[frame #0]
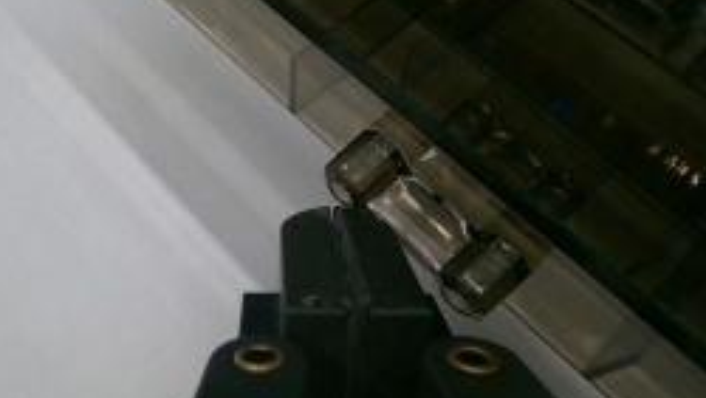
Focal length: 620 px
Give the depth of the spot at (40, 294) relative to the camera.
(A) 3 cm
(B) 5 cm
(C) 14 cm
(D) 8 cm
(C) 14 cm
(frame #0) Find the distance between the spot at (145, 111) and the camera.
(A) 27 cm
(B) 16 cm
(B) 16 cm
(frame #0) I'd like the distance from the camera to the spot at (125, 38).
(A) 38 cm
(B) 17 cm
(B) 17 cm
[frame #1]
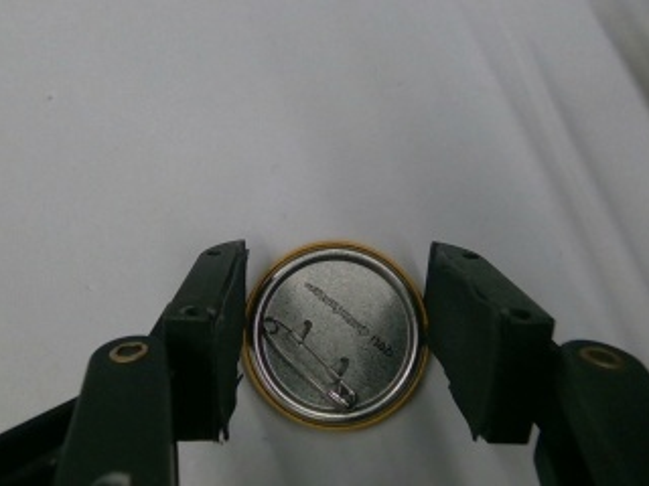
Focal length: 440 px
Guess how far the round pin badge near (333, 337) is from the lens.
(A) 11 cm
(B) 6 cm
(A) 11 cm
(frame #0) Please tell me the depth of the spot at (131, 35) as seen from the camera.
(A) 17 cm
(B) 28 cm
(A) 17 cm
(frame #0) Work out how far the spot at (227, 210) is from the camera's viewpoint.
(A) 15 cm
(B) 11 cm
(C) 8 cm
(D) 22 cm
(A) 15 cm
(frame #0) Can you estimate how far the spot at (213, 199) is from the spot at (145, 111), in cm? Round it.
3 cm.
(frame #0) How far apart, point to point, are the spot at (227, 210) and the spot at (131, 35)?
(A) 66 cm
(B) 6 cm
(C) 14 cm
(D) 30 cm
(B) 6 cm
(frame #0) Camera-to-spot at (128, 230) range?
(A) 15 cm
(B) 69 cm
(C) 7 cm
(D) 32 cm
(A) 15 cm
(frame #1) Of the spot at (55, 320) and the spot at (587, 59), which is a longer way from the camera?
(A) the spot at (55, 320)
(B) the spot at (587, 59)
(B) the spot at (587, 59)
